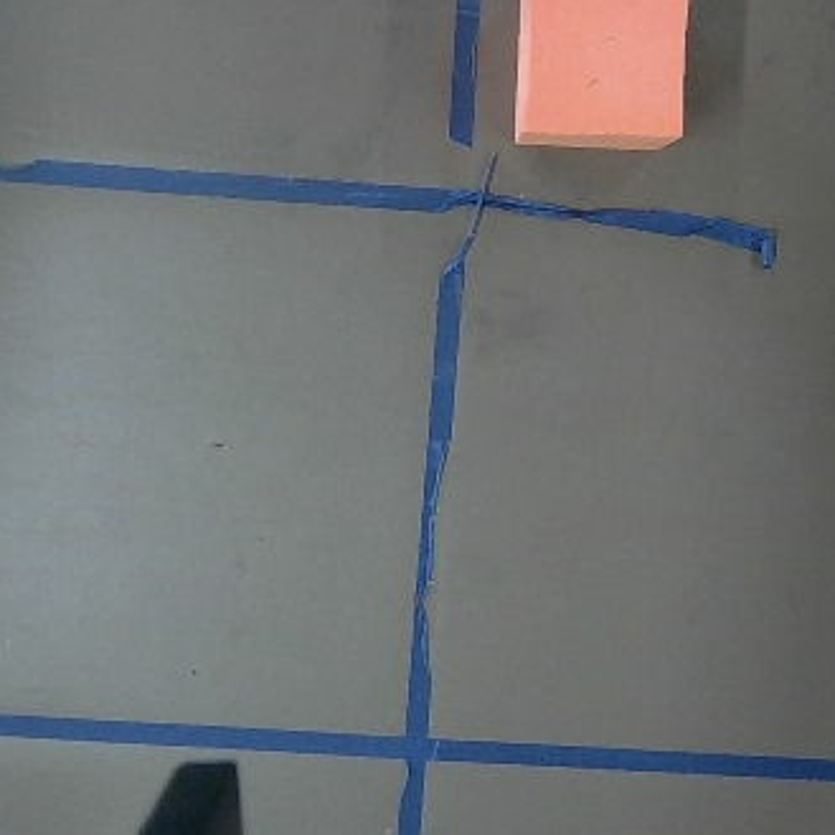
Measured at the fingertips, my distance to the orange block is 13 inches.
